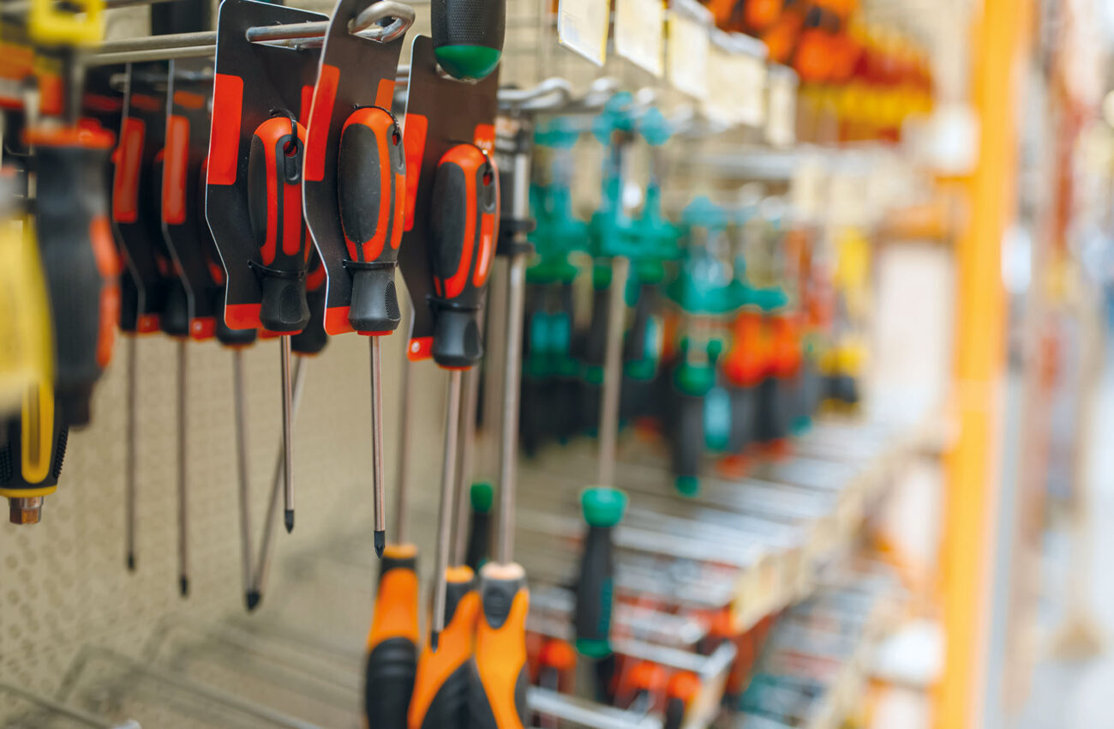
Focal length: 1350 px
<question>How much distance separates the camera from the screwdriver at 457,309? No need to be exact. Say it as you would aloud.</question>
<answer>Five hundred eighty-five millimetres.</answer>
<question>How far from the screwdriver shaft at 511,407 is the orange handled screwdriver at 374,246? No need to be exact. Say it as you would aloud.</question>
<answer>Two hundred four millimetres.</answer>
<question>Give the depth of the orange handled screwdriver at 374,246 relative to the camera. No need to be exact. Say it as you would aloud.</question>
<answer>Five hundred thirty millimetres.</answer>
